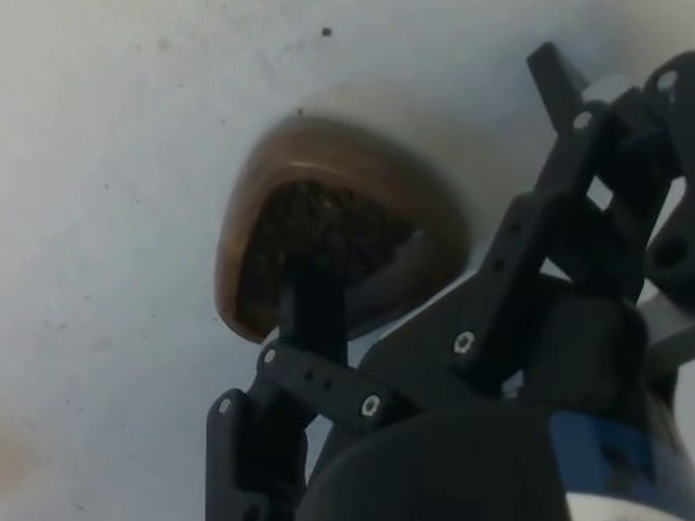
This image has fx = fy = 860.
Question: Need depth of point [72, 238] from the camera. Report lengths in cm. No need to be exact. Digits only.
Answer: 30

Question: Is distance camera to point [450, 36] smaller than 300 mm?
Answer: Yes

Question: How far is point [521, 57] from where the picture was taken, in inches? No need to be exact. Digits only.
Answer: 10

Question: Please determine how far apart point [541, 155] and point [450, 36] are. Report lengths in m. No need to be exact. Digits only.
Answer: 0.05

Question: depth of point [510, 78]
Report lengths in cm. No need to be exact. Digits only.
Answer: 25

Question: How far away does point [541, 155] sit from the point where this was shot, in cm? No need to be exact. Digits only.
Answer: 27

